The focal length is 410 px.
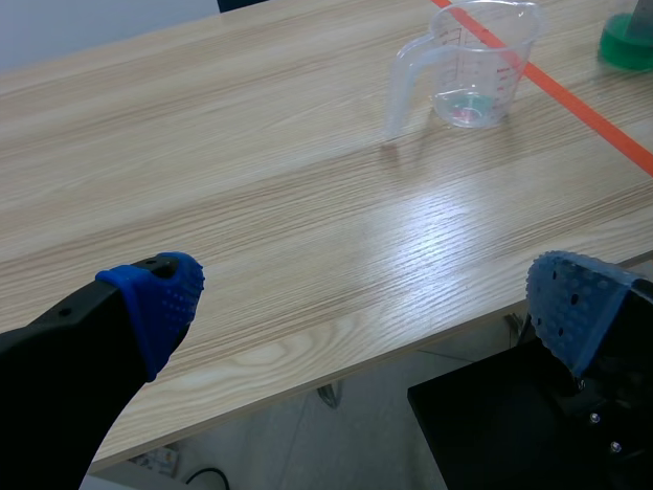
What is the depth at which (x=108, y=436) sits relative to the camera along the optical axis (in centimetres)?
26.4

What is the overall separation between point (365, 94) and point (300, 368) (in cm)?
31.3

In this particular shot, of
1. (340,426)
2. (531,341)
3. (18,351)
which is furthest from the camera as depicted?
(340,426)

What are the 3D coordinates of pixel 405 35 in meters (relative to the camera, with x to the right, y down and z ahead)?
(0.101, -0.268, 0.526)

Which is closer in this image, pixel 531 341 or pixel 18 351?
pixel 18 351

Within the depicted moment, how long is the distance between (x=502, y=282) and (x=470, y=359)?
738 millimetres

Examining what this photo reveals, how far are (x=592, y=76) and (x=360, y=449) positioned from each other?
31.14 inches

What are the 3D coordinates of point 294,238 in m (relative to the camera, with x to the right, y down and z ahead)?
(-0.027, -0.006, 0.346)

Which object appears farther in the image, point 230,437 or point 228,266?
point 230,437

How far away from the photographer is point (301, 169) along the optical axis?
396mm

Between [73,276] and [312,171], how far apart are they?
0.747 ft

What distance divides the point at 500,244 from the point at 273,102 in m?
0.296

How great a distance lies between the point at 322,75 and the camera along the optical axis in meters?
0.489

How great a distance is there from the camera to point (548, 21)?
0.503 meters

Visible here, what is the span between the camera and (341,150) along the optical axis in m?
0.405

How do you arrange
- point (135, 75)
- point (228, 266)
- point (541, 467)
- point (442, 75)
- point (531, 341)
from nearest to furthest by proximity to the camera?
point (228, 266) < point (442, 75) < point (541, 467) < point (531, 341) < point (135, 75)

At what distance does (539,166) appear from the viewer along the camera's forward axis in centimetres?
36.0

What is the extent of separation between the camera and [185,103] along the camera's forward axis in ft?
1.604

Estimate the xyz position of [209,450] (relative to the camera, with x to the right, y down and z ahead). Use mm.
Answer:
(-262, 462, 911)

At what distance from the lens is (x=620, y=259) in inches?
11.61

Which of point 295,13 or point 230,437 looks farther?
point 230,437

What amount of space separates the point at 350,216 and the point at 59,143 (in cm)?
35.5

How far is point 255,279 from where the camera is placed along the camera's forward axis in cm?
32.6
